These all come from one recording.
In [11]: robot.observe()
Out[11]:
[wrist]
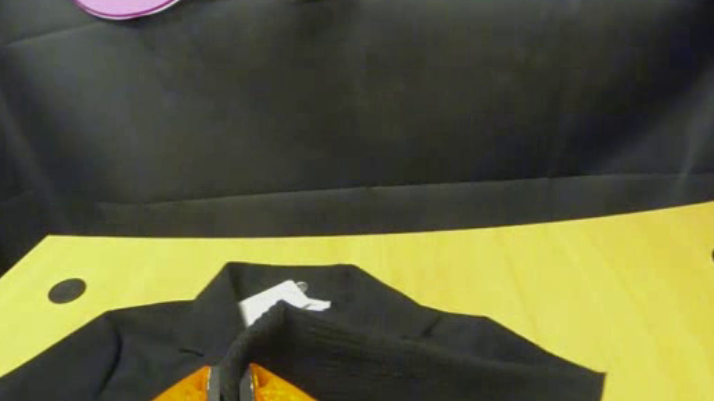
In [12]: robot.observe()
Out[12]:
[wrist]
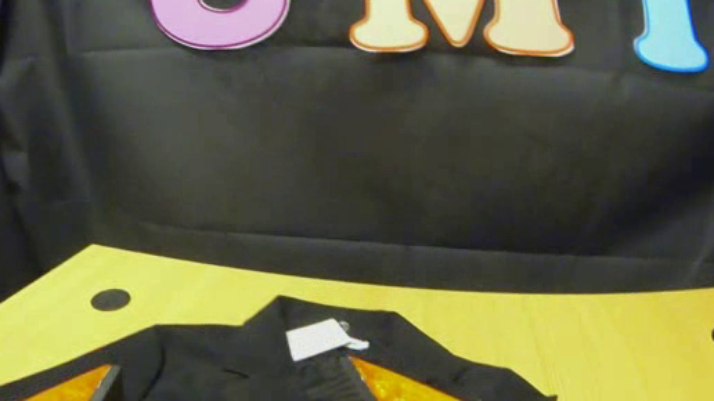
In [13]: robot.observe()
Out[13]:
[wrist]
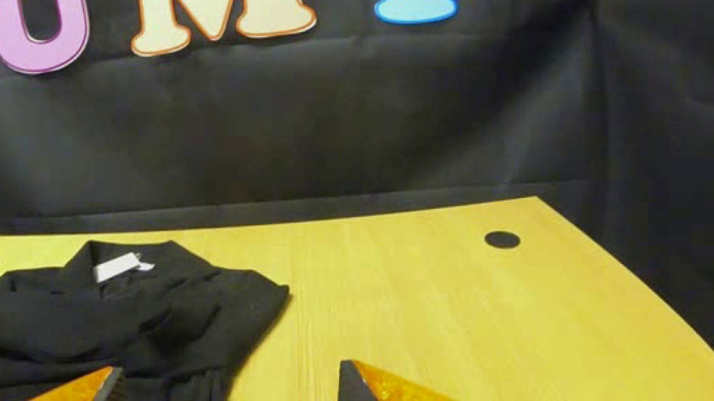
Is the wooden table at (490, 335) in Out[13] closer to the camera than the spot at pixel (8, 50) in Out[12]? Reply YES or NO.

YES.

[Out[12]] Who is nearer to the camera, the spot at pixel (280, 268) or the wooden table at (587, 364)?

wooden table at (587, 364)

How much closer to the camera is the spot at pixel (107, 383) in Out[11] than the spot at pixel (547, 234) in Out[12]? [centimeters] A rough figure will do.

43

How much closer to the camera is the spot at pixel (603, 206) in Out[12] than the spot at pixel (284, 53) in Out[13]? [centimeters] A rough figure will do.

11

